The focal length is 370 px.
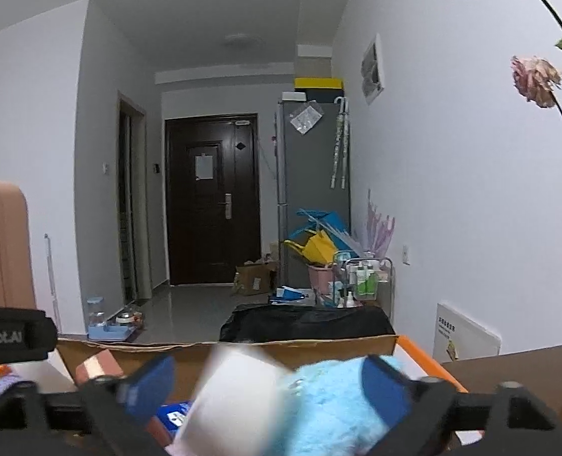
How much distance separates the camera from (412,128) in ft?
5.065

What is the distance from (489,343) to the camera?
2.954ft

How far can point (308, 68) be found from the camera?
3.504 metres

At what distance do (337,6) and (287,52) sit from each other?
1379mm

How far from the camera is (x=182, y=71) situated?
4.266 metres

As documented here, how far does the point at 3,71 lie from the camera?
225.6 cm

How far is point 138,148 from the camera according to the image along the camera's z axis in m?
3.842

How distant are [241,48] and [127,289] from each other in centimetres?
286.7

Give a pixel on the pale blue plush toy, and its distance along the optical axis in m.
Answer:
(332, 403), 0.156 m

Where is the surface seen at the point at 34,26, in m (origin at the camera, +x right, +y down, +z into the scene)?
(-1.989, -1.756, 2.258)

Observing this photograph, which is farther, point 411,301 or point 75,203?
point 75,203

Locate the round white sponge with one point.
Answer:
(235, 406)

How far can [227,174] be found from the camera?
462.9cm

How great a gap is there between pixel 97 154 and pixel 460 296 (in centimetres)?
277.6

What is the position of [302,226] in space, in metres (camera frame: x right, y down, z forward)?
(0.164, -0.014, 2.818)

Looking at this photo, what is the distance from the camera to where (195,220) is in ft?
15.181

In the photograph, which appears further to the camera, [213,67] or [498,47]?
[213,67]

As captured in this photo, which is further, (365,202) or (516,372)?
(365,202)

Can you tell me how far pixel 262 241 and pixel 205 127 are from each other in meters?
1.632
